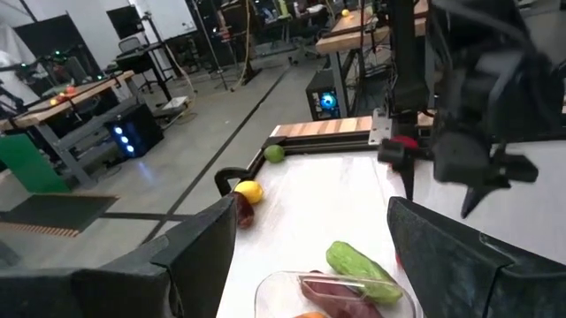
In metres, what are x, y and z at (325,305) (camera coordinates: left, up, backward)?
(-0.043, -0.156, -0.310)

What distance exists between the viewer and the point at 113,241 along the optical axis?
2.157 m

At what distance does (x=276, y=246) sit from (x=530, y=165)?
1.283 feet

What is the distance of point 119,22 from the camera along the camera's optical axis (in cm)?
358.4

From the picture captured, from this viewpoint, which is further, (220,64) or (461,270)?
(220,64)

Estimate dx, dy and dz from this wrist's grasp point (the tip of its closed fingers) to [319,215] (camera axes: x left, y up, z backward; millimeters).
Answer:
(-56, -87, -450)

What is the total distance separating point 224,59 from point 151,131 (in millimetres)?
2258

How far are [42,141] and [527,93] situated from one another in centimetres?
396.7

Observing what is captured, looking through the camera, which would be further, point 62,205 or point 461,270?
point 62,205

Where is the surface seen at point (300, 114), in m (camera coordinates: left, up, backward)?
(-0.160, 0.522, -3.164)

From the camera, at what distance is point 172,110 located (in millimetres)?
4272

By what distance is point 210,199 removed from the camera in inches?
89.81

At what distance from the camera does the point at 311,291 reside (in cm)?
32.1

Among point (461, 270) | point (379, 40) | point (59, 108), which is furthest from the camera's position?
point (59, 108)

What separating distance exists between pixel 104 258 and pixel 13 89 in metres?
2.413

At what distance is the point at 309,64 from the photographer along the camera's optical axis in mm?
4741

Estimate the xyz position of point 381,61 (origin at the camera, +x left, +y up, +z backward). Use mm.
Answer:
(-1006, 1053, -2990)

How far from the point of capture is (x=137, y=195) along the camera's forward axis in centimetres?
265.6

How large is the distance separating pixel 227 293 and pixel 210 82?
539.4cm

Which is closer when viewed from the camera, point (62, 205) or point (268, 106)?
point (62, 205)

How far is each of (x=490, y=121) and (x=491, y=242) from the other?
25.2 centimetres

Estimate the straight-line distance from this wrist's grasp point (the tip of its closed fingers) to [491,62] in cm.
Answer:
26.6

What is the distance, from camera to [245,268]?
1.652 feet

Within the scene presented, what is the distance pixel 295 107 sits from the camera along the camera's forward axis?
11.077 ft

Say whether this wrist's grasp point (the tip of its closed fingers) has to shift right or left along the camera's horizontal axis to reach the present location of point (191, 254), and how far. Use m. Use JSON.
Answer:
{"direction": "left", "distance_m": 0.032}

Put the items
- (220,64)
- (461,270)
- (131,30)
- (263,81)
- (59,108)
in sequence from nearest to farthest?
(461,270), (59,108), (131,30), (263,81), (220,64)

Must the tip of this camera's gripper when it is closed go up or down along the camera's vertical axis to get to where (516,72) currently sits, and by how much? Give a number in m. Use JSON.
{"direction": "up", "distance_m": 0.096}
